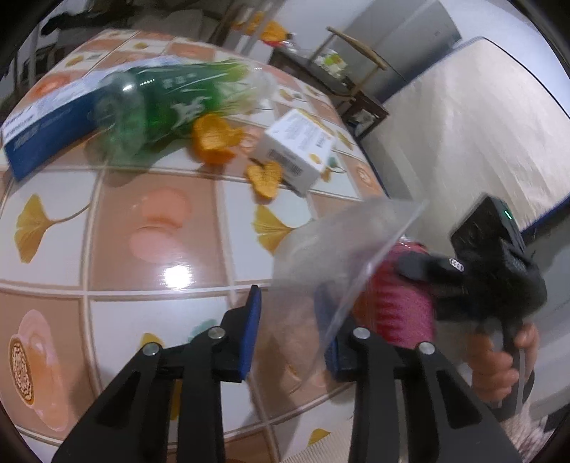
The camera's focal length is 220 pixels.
Which sits closer to the camera, pixel (225, 174) or pixel (369, 151), in this frame?
=> Pixel (225, 174) and pixel (369, 151) differ in depth, and the closer of them is pixel (225, 174).
Find the real distance, not the image one, between pixel (225, 174) and pixel (210, 187). No need to be exact.
=> The 3D distance between pixel (225, 174) and pixel (210, 187) comes to 0.02 m.
How far is pixel (123, 303) from me, looking through this camera? No need to be exact.
=> The camera is separated from pixel (123, 303) by 0.10 m.
What's the range from the camera to pixel (224, 118)? No need to be exact.
=> From where the picture was taken, pixel (224, 118) is about 0.22 m away.
Tell me the distance from the viewpoint to pixel (393, 319). No need to be exact.
=> The distance between the lens and pixel (393, 319) is 0.11 m.
Who's farther from the camera here, pixel (209, 336) or pixel (210, 187)?
=> Between pixel (209, 336) and pixel (210, 187), the one lying at greater depth is pixel (210, 187).
what's the real distance pixel (224, 118) to pixel (369, 151)
No need to be exact.
=> The real-world distance between pixel (224, 118) and pixel (369, 151) is approximately 1.70 m.
